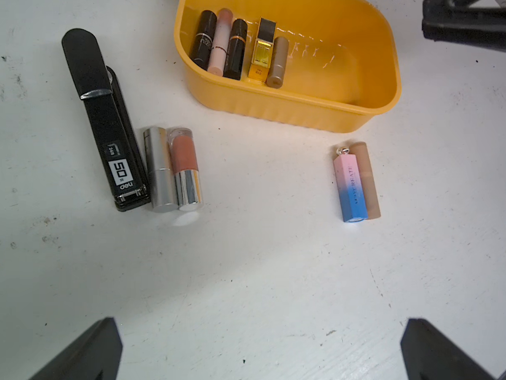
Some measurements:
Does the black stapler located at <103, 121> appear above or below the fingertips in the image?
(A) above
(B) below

(A)

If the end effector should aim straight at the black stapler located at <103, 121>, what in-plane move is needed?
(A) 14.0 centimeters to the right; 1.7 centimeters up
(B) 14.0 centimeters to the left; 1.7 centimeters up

(B)

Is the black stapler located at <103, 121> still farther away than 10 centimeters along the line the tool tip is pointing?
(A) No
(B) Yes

(B)

